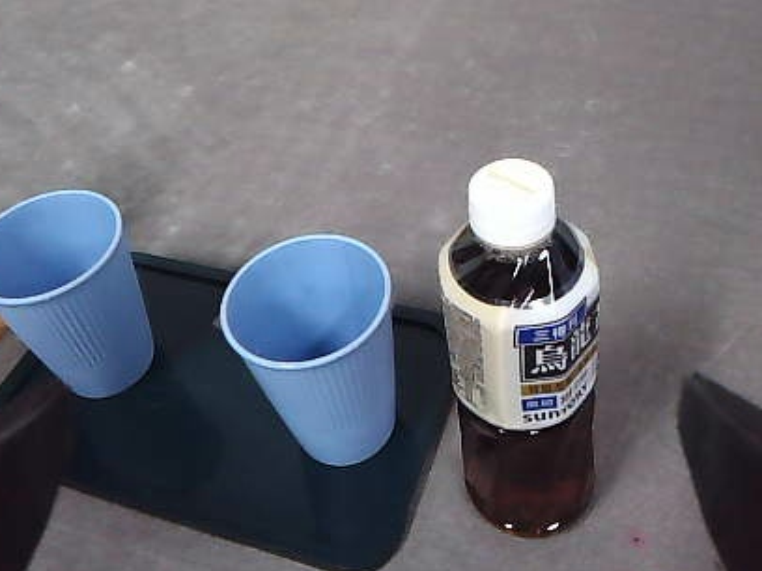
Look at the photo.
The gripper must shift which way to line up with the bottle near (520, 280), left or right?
right
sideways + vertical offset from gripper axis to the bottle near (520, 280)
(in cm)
right: 5.2, down: 6.4
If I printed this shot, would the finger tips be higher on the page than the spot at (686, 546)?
Yep
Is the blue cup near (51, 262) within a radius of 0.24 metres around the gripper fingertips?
Nope
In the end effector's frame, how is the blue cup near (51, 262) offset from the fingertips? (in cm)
left: 19.0, down: 14.0, forward: 34.5
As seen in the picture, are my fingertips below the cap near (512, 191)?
Yep
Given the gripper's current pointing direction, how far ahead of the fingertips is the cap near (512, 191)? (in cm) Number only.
17.3
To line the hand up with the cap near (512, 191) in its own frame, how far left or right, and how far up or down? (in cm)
right: 4.8, down: 3.1
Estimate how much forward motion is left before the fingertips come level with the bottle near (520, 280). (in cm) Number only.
16.8
